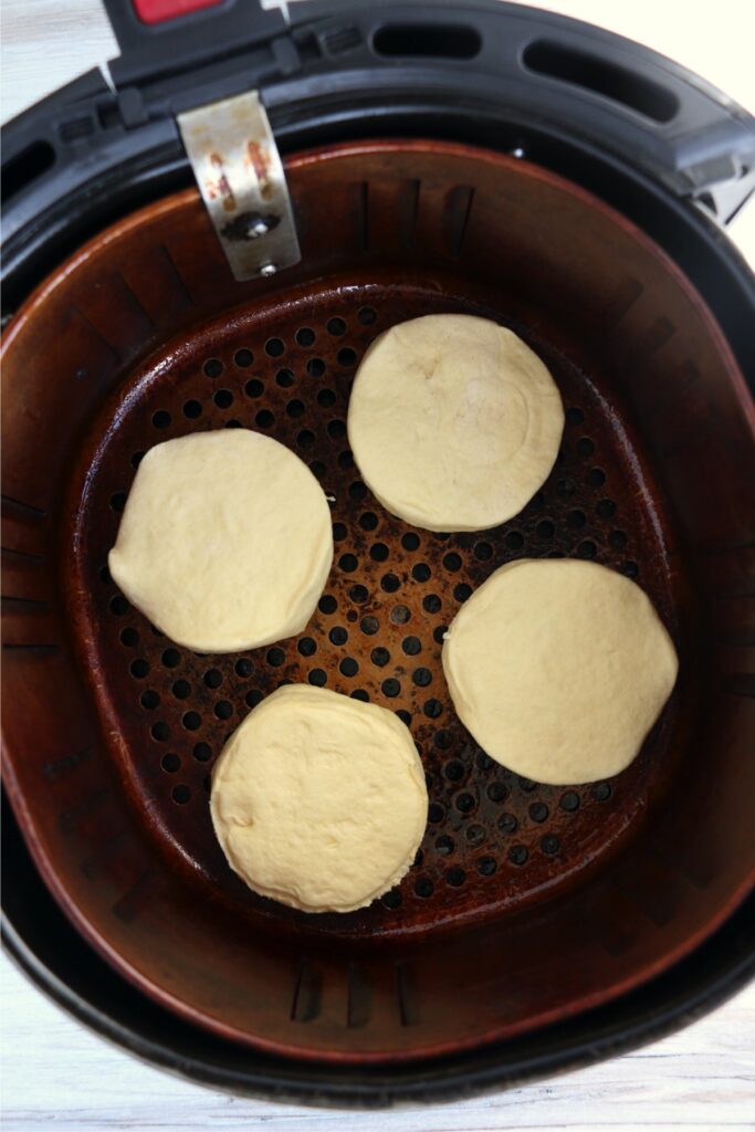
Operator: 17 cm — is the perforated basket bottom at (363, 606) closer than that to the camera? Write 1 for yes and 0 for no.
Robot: 0
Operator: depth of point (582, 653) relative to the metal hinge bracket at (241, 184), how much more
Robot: ~4.8 cm.
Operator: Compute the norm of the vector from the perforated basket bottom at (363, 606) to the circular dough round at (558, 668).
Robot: ~6.4 cm.
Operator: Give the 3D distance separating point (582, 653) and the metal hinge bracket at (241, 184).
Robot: ~16.8 cm.
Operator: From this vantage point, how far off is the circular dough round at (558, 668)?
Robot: ~36.2 cm.
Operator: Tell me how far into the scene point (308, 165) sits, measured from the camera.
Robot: ~31.8 cm.
